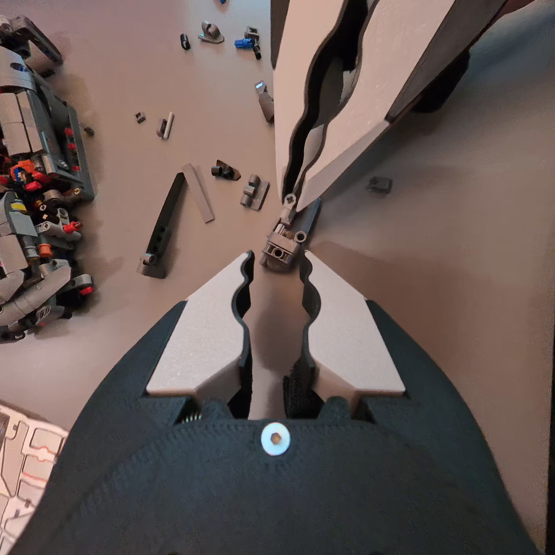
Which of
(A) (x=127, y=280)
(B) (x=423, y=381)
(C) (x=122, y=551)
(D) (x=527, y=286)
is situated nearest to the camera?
(C) (x=122, y=551)

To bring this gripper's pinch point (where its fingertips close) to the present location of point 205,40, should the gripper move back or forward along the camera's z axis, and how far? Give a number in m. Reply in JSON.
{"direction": "forward", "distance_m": 0.056}

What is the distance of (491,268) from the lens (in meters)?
0.146

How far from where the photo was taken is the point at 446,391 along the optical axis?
0.203 ft

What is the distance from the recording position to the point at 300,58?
4.21 inches

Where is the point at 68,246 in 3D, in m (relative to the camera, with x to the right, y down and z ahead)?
(-0.172, -0.025, 0.191)

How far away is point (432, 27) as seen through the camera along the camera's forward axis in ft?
0.274

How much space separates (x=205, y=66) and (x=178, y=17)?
6.6 cm

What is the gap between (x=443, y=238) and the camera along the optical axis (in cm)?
15.3

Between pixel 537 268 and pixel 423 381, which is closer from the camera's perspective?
pixel 423 381

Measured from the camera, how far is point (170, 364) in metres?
0.069

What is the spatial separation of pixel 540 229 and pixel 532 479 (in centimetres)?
14.3

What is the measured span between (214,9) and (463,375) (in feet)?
1.163

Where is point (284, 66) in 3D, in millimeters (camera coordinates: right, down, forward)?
(3, -101, 111)

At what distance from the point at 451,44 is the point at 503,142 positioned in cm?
11.5

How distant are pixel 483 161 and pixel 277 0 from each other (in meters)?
0.154

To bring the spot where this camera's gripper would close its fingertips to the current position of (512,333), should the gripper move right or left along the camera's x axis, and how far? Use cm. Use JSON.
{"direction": "right", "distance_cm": 14.0}

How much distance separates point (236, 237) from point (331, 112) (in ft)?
0.343

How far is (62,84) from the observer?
0.754ft

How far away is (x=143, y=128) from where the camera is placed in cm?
20.6

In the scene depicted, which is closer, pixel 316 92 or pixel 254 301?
pixel 316 92

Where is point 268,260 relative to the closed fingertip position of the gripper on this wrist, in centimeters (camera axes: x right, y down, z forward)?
(-0.6, 0.4, 1.1)

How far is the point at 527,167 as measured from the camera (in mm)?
151

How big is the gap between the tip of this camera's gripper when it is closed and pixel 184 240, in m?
0.081

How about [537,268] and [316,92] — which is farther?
[537,268]

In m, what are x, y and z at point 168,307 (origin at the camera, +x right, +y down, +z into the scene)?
(-0.083, 0.023, 0.177)

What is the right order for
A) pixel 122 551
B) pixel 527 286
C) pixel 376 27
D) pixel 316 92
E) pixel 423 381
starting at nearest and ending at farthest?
pixel 122 551, pixel 423 381, pixel 376 27, pixel 316 92, pixel 527 286
